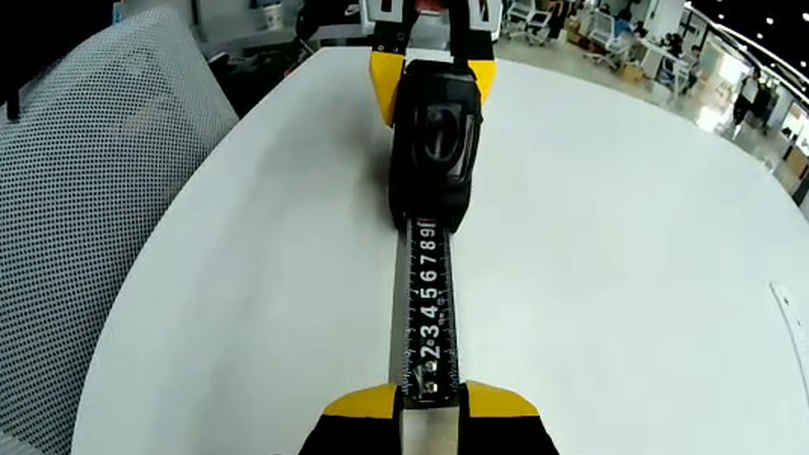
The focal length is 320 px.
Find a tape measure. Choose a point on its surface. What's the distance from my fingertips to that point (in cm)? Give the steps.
Where the fingertips would meet: at (442, 371), depth ≈ 12.5 cm
Tape measure: at (430, 377), depth ≈ 11.8 cm
Forward = object depth − fingertip depth = 11.8 − 12.5 = -0.7 cm
Right of the fingertips ≈ -0.5 cm
Down from the fingertips ≈ -0.1 cm
Total distance = √(forward² + right² + down²) = √((-0.7)² + (-0.5)² + (-0.1)²) = 0.9 cm
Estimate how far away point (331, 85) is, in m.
0.323
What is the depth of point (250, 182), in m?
0.199
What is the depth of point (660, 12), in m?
3.212
